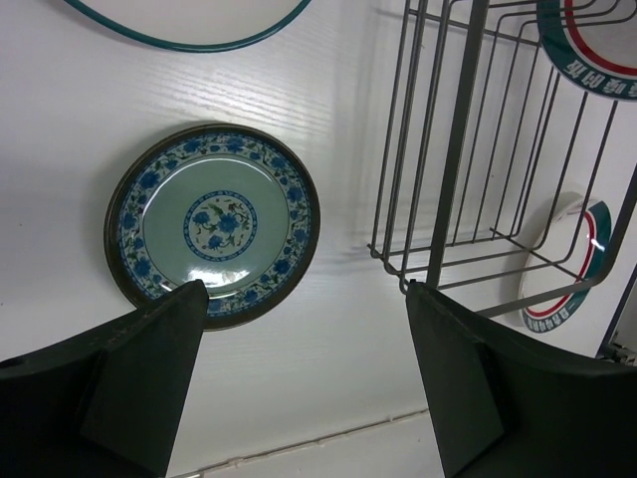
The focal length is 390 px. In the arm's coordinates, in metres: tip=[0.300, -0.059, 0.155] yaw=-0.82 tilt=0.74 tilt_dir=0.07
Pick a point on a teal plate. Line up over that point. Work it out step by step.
Teal plate: pixel (215, 206)
Where the gripper would land: (204, 208)
Gap right in the image ≈ 0.008 m
Gap up in the image ≈ 0.000 m
Image right, in the arm's axes = (cos(yaw), sin(yaw)) = (cos(-0.82), sin(-0.82)) = (0.682, -0.731)
Image up, in the arm's axes = (-sin(yaw), cos(yaw)) = (0.731, 0.682)
Move = gap right × image right + gap up × image up = 0.008 × (0.682, -0.731) + 0.000 × (0.731, 0.682) = (0.005, -0.006) m
New position = tip + move = (0.300, -0.059) + (0.005, -0.006) = (0.305, -0.065) m
Length of the move = √(0.005² + (-0.006)²) = 0.008 m
Lined up to begin with (within 0.02 m)? 0.008 < 0.02, so yes
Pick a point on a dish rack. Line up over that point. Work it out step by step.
Dish rack: pixel (510, 97)
Where the gripper would land: (204, 208)
Gap right in the image ≈ 0.310 m
Gap up in the image ≈ 0.074 m
Image right, in the arm's axes = (cos(yaw), sin(yaw)) = (cos(-0.82), sin(-0.82)) = (0.682, -0.731)
Image up, in the arm's axes = (-sin(yaw), cos(yaw)) = (0.731, 0.682)
Move = gap right × image right + gap up × image up = 0.310 × (0.682, -0.731) + 0.074 × (0.731, 0.682) = (0.266, -0.176) m
New position = tip + move = (0.300, -0.059) + (0.266, -0.176) = (0.566, -0.235) m
Length of the move = √(0.266² + (-0.176)²) = 0.319 m
Lined up to begin with (within 0.02 m)? 0.319 ≥ 0.02, so no
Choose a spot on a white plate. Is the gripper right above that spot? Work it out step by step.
White plate: pixel (184, 25)
Where the gripper would land: (204, 208)
Gap right in the image ≈ -0.003 m
Gap up in the image ≈ 0.113 m
Image right, in the arm's axes = (cos(yaw), sin(yaw)) = (cos(-0.82), sin(-0.82)) = (0.682, -0.731)
Image up, in the arm's axes = (-sin(yaw), cos(yaw)) = (0.731, 0.682)
Move = gap right × image right + gap up × image up = -0.003 × (0.682, -0.731) + 0.113 × (0.731, 0.682) = (0.081, 0.079) m
New position = tip + move = (0.300, -0.059) + (0.081, 0.079) = (0.381, 0.020) m
Length of the move = √(0.081² + 0.079²) = 0.113 m
Lined up (within 0.02 m)? 0.113 ≥ 0.02, so no
